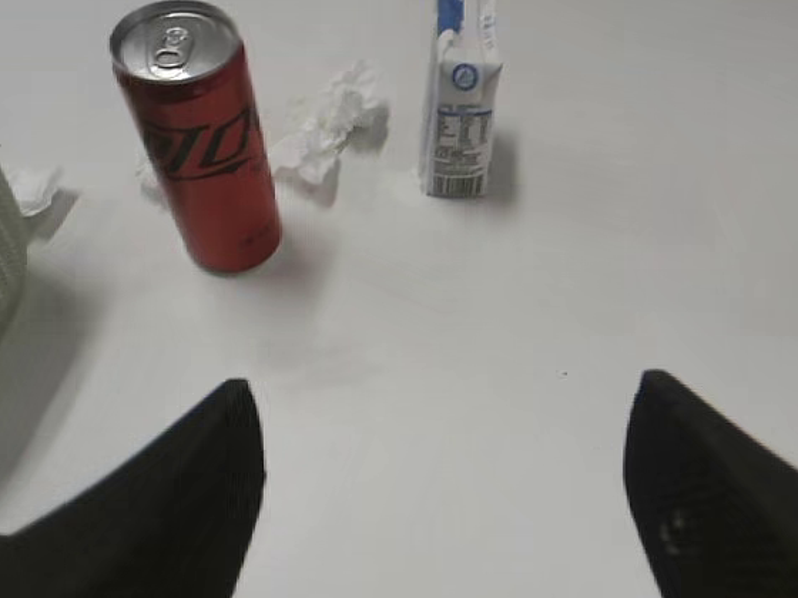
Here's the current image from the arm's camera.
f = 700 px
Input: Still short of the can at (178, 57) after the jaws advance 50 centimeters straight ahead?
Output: No
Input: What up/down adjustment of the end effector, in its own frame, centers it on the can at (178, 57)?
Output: The gripper should go 3.9 centimeters up.
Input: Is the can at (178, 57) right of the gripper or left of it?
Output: The can at (178, 57)? left.
